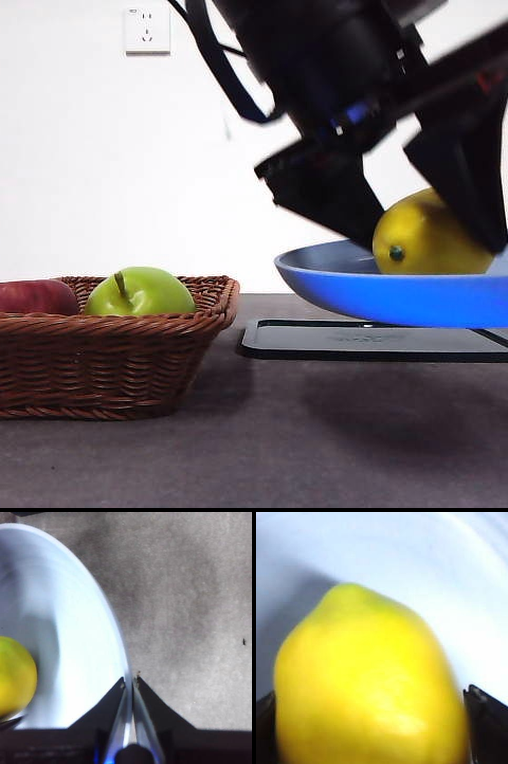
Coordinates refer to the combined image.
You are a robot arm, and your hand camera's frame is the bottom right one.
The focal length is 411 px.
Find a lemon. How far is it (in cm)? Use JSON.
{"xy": [370, 711], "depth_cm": 9.8}
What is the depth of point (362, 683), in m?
0.10
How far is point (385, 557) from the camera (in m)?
0.18
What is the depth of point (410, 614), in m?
0.15
